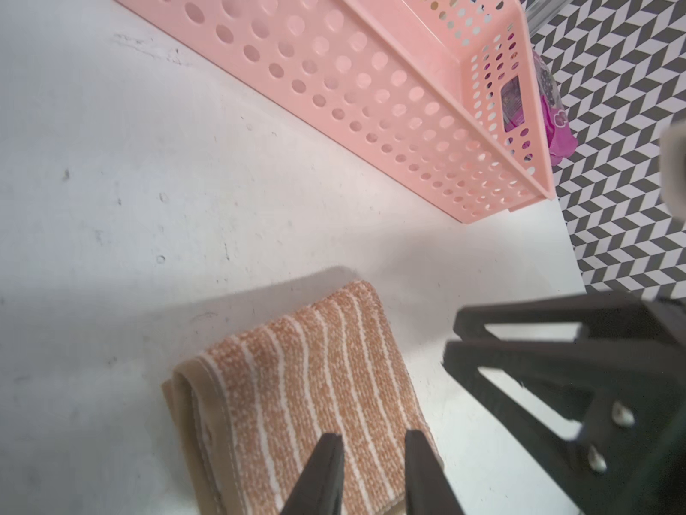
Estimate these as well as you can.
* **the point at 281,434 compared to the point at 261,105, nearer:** The point at 281,434
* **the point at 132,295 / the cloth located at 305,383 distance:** 9 cm
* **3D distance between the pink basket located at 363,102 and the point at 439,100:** 5 cm
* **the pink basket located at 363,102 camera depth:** 20 cm
